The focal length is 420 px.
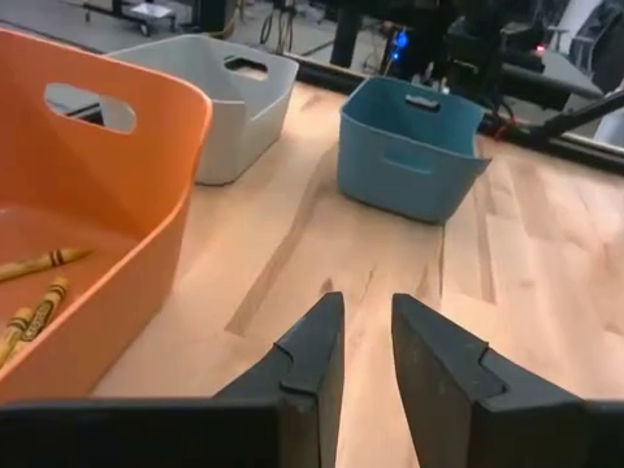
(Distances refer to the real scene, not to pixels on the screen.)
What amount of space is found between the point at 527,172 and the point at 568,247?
0.189 m

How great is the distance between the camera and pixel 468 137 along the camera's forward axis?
1.622 ft

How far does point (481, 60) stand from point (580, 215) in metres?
0.277

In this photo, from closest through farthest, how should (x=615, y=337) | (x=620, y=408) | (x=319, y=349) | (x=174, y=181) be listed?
(x=620, y=408) < (x=319, y=349) < (x=174, y=181) < (x=615, y=337)

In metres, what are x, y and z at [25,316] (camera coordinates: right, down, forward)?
(-0.152, 0.044, 0.229)

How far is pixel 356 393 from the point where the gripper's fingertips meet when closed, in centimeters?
14.4

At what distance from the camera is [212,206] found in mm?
360

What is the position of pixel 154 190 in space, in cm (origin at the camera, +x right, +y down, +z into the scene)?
(-10.0, -2.8, 27.1)

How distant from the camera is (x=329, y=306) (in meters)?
0.095

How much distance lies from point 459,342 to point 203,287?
0.227m

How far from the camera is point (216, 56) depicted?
50.9 centimetres

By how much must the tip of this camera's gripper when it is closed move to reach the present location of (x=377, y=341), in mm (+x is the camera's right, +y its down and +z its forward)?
(27, 49, 160)

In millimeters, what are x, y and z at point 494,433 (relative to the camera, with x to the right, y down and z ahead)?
(23, 25, 52)

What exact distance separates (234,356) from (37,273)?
13.2 centimetres

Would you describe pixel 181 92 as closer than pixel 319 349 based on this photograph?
No

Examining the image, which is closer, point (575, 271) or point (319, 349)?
point (319, 349)

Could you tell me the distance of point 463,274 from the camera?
1.129ft

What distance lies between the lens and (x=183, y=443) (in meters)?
0.036

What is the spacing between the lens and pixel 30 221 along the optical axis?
0.291 meters

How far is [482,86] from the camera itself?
0.647 m

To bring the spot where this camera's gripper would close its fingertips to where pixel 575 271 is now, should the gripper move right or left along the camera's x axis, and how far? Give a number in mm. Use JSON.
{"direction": "right", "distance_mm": 232}

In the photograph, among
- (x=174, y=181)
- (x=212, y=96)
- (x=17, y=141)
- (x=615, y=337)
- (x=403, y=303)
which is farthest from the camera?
(x=212, y=96)

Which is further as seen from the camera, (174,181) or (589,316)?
(589,316)

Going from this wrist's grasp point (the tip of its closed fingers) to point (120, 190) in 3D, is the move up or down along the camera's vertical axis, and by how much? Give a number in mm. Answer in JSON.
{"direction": "up", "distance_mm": 49}

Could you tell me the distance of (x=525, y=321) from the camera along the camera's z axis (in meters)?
0.310

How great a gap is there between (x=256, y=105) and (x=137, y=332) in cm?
36.1

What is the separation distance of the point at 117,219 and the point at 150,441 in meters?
0.283
